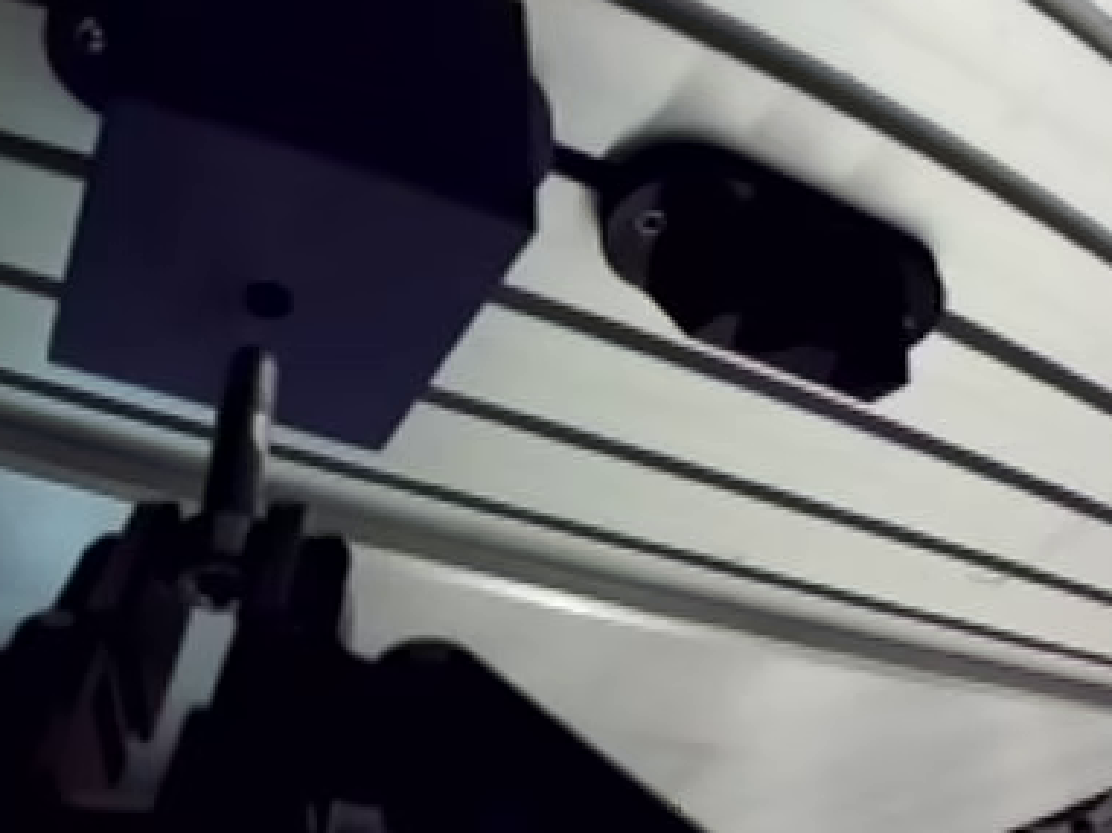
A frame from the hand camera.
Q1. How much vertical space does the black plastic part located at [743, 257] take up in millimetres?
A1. 39

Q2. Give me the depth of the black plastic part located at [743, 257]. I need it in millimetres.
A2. 257

